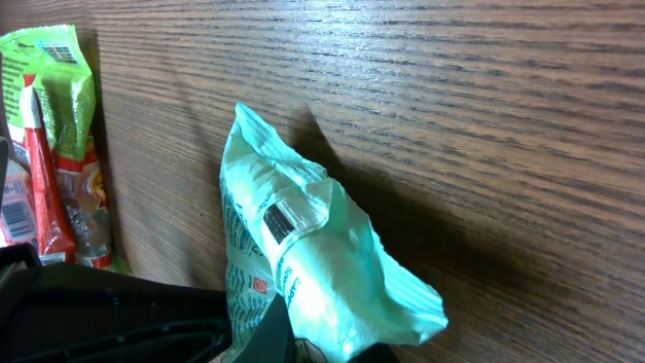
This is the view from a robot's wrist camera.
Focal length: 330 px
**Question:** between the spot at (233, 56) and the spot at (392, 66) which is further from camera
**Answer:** the spot at (233, 56)

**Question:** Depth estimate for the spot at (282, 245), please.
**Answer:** 3.0 inches

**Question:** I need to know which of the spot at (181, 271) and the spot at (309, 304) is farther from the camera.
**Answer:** the spot at (181, 271)

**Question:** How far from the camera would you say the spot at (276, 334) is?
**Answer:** 2.6 inches

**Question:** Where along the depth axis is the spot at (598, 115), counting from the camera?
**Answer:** 2.5 inches

